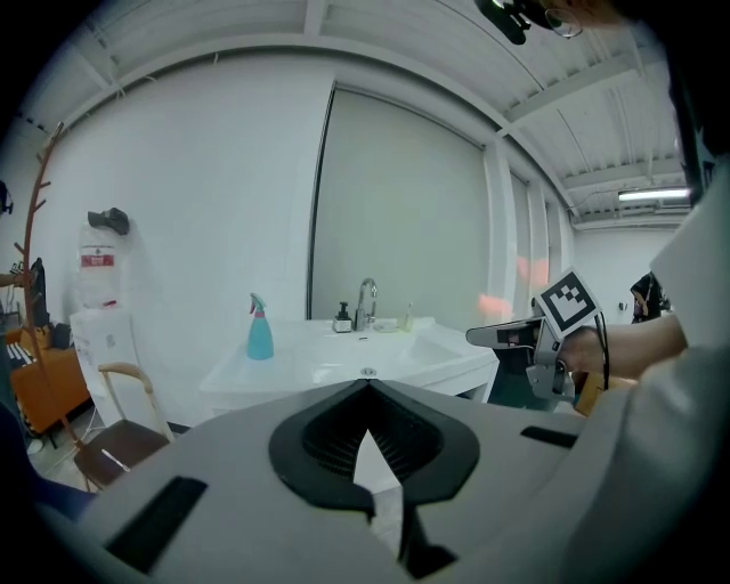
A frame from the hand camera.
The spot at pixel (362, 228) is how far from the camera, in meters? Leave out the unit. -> 0.985
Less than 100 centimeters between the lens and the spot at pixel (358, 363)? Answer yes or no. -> yes
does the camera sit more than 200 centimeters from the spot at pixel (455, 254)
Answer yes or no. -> no
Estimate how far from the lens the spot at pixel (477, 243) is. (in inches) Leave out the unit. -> 50.7
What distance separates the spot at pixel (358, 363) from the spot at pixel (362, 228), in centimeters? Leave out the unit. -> 73.9
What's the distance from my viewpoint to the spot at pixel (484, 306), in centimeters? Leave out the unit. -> 136.9
